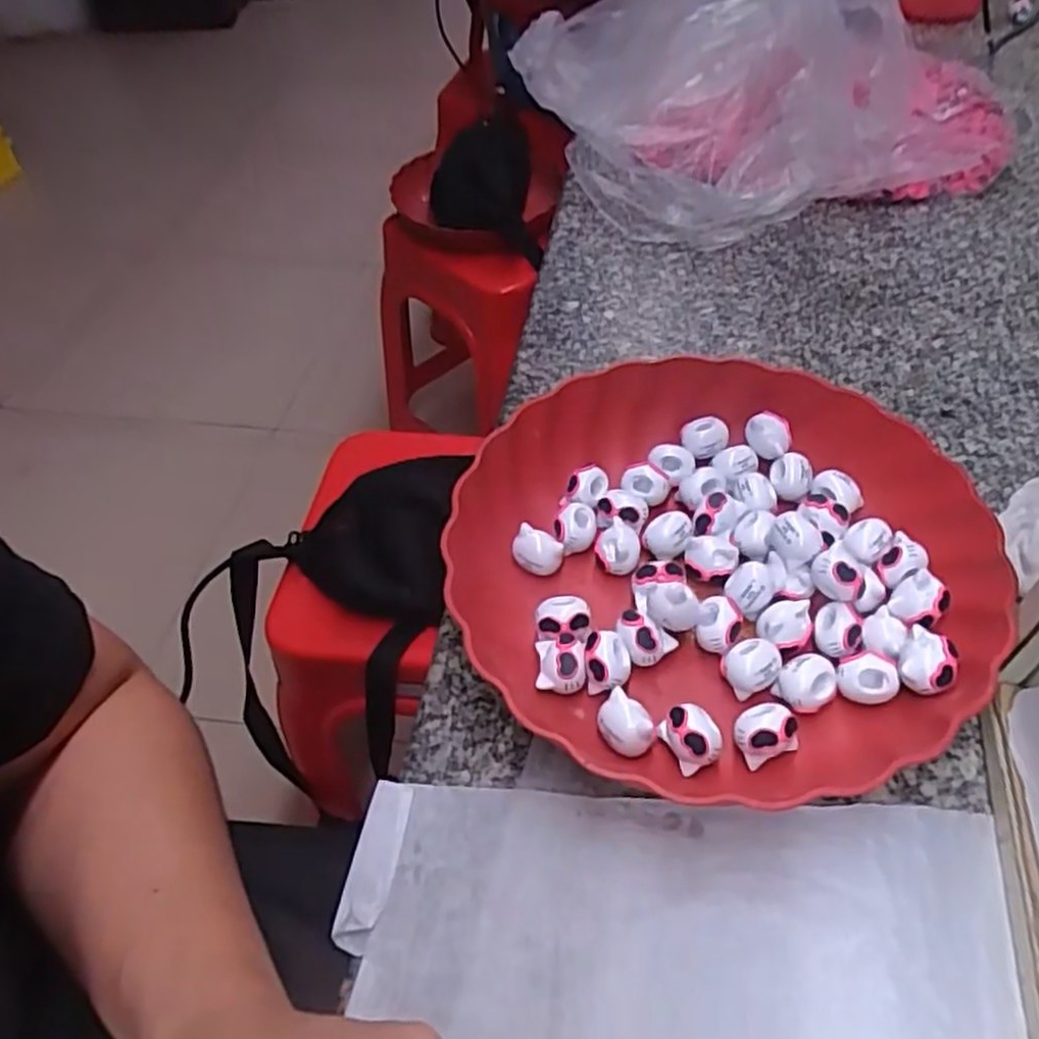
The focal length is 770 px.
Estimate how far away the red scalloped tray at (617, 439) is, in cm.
37.5
